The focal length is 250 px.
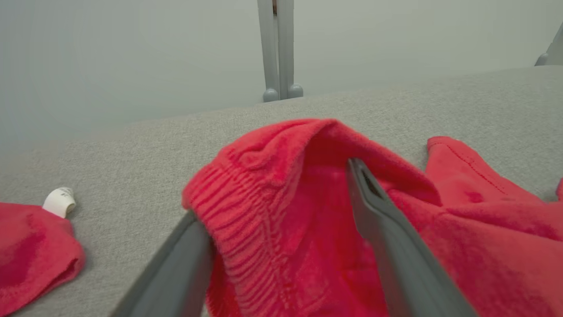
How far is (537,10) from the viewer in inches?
27.10

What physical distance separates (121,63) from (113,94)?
0.077 metres

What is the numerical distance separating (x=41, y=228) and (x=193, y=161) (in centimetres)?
11.7

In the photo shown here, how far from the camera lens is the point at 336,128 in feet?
0.313

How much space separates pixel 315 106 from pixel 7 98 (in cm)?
63.9

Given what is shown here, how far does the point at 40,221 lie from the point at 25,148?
7.19 inches

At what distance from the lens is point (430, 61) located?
708 millimetres

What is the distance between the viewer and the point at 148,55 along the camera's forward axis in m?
0.522

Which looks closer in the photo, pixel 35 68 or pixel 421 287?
pixel 421 287

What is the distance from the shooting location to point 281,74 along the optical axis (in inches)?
24.82

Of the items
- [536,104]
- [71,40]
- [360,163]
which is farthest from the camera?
[71,40]

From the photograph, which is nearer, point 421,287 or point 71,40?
point 421,287

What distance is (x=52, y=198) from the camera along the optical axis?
193mm

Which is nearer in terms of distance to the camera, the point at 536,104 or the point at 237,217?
the point at 237,217

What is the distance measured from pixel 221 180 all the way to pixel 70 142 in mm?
303

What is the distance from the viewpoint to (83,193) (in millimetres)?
215

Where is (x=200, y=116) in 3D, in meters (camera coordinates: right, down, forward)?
(-0.105, -0.054, 0.325)

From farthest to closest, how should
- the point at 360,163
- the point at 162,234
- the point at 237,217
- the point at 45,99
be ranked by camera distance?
the point at 45,99, the point at 162,234, the point at 360,163, the point at 237,217

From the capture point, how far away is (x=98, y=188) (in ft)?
0.716

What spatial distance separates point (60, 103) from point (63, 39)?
0.143 meters

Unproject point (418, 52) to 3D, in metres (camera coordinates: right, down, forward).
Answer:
(0.383, -0.297, 0.679)

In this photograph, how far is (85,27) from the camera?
18.17 inches

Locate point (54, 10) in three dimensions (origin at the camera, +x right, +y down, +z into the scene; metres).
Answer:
(-0.412, -0.268, 0.432)
